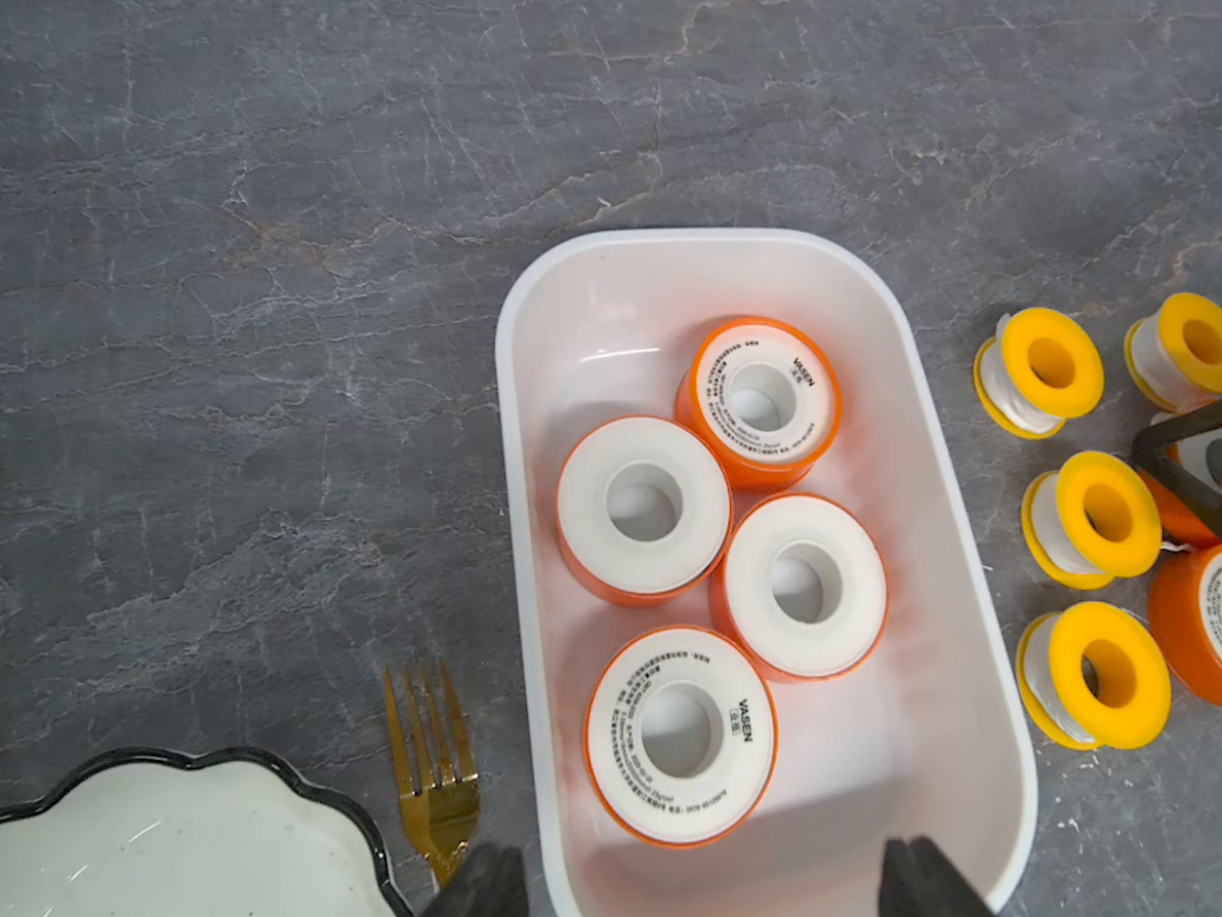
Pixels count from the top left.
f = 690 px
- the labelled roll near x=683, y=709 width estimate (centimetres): 7.0
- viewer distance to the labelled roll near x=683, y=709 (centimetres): 25.7
